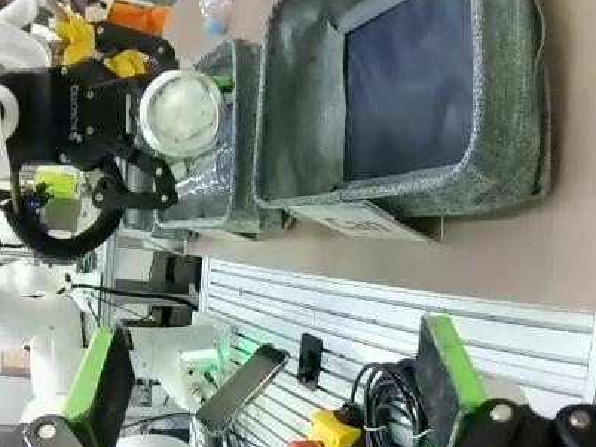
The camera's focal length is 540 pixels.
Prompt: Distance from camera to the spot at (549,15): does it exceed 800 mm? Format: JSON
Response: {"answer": false}

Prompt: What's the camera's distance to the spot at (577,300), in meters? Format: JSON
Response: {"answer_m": 0.304}

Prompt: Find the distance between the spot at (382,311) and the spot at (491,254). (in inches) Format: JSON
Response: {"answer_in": 12.6}

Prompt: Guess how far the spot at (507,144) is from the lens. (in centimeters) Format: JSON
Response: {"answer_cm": 30.5}

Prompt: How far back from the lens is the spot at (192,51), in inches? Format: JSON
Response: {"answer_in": 40.9}

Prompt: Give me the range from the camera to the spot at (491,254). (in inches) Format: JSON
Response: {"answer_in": 14.7}

